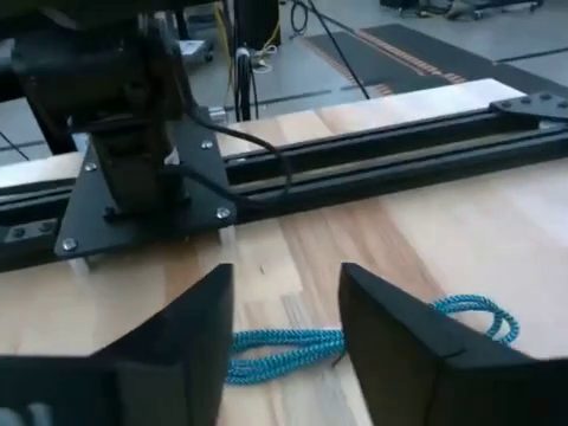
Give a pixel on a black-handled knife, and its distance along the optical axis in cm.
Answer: I don't see the black-handled knife anywhere in the frame.
Work out how far the black frame rail at [400, 142] is from the spot at pixel [447, 244]. (Unit: cm)
Answer: 11.5cm
